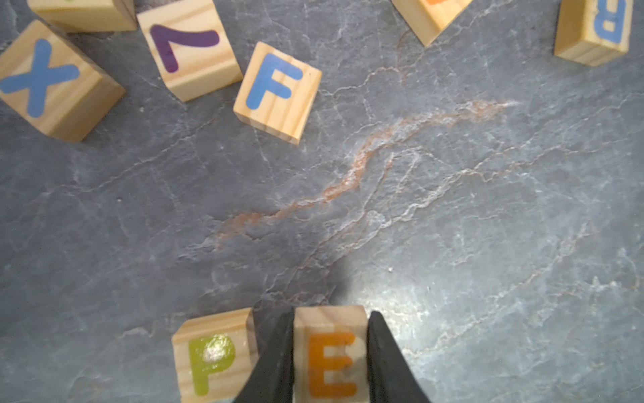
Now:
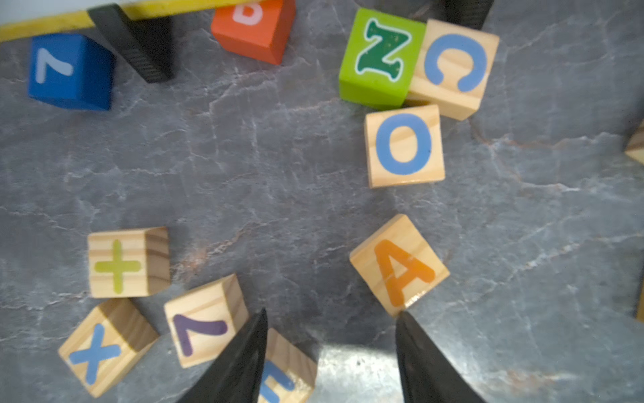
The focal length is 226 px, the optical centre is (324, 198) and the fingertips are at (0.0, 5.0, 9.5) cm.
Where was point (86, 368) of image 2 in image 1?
[27, 97]
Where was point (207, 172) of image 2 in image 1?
out of view
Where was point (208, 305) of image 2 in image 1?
[195, 14]
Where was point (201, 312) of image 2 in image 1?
[186, 22]
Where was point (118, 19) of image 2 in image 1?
out of view
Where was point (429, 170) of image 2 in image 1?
out of view
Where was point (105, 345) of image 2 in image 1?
[56, 65]
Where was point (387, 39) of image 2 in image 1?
out of view
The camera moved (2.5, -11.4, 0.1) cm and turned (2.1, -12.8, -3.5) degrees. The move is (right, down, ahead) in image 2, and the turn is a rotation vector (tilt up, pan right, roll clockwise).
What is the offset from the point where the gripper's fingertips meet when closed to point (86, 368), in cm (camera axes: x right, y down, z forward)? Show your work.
Same point in image 1: (27, 97)
Lens distortion: small
Corrected for the turn = (27, 97) rotated by (-2.1, 12.8, 3.5) degrees = (142, 114)
Parallax in y = 114 − 368 = -254 px
Pixels from centre = 114 − 198 = -84 px
Depth = (focal length × move down − pixels from centre × move ahead) ÷ parallax = (226 × (-11.4) − (-84) × 0.1) ÷ (-254) = (-2576.4 − (-8.4)) ÷ (-254) = -2568 ÷ (-254) = 10.1 cm
Right of the camera ≈ -10.7 cm
Down from the camera ≈ 7.1 cm
From the fingertips = (right, down, depth) − fingertips = (-10.7, 7.1, 10.1) − (0.0, 5.0, 9.5) = (-10.7, 2.1, 0.6) cm
Between the fingers? no
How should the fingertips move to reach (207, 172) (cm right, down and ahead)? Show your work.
Same point in image 1: out of view, so can't triangulate
Depth ≈ 11.8 cm
Right of the camera = (x − centre x) × depth ÷ focal length = (207 − 324) × 11.8 ÷ 226 = -6.1 cm
Down from the camera = (y − centre y) × depth ÷ focal length = (172 − 198) × 11.8 ÷ 226 = -1.4 cm
From the fingertips = (right, down, depth) − fingertips = (-6.1, -1.4, 11.8) − (0.0, 5.0, 9.5) = (-6.1, -6.4, 2.3) cm
Between the fingers? no
